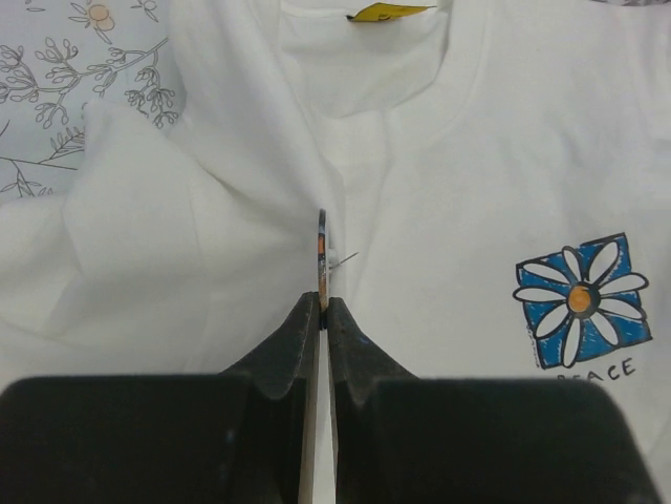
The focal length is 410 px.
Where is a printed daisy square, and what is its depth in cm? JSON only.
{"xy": [579, 294], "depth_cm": 25.8}
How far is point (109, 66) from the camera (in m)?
0.23
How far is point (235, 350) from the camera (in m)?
0.22
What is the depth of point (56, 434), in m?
0.03
